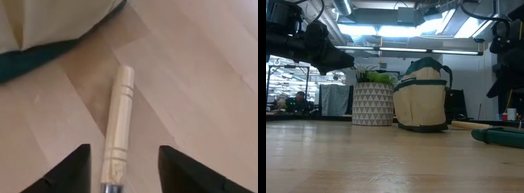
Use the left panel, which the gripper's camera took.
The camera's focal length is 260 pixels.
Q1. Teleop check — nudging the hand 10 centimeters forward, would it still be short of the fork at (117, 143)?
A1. No.

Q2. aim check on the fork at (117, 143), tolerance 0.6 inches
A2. No.

